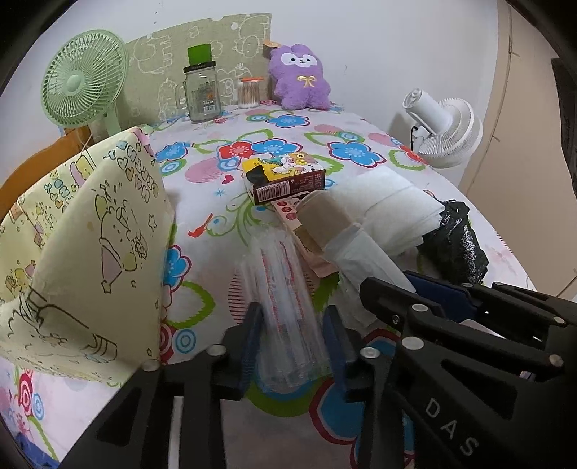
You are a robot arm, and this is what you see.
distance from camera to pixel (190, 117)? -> ~389 millimetres
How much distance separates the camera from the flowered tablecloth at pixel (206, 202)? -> ~206 millimetres
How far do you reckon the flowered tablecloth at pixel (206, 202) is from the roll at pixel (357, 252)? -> ~155 millimetres
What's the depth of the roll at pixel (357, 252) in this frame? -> ~126 millimetres
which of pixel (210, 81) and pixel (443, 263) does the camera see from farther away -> Pixel (210, 81)
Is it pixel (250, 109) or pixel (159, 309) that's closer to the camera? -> Pixel (159, 309)
